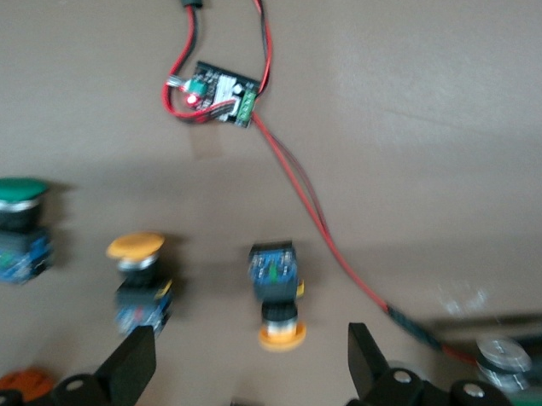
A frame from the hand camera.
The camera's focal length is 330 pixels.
Does the green button near x=20, y=227 appear closer to the camera than the spot at pixel x=364, y=382 in this picture?
No.
How much distance separates the camera from the spot at pixel x=486, y=280? Use a full sentence.
Relative to the camera, the spot at pixel x=486, y=280 sits at a depth of 26.7 centimetres.
depth of the spot at pixel x=471, y=46
Use a full sentence.
Along the camera's viewing axis, the spot at pixel x=471, y=46 is 23.4 centimetres out.
What is the distance between the camera and the spot at pixel x=128, y=242? Use a full sentence.
Looking through the camera, the spot at pixel x=128, y=242 is about 25.7 centimetres away.
